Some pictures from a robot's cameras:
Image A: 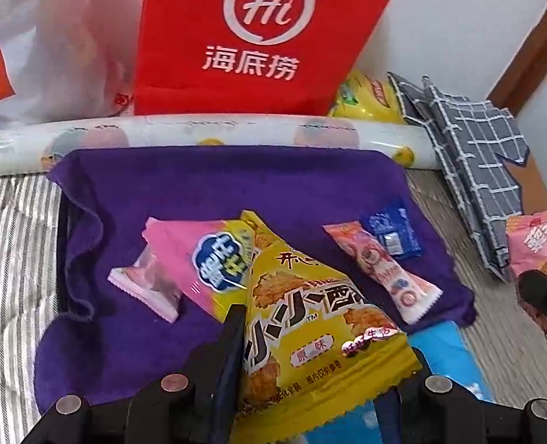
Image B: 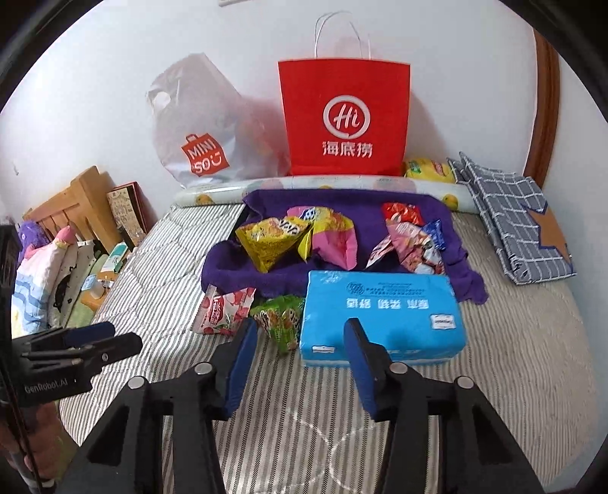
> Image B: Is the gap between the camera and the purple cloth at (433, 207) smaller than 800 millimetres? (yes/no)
yes
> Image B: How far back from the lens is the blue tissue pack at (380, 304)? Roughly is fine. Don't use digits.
one hundred ninety-seven millimetres
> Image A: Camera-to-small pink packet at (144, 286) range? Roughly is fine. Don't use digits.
two hundred twenty-nine millimetres
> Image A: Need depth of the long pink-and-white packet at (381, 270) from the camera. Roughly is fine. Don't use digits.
two hundred ninety-seven millimetres
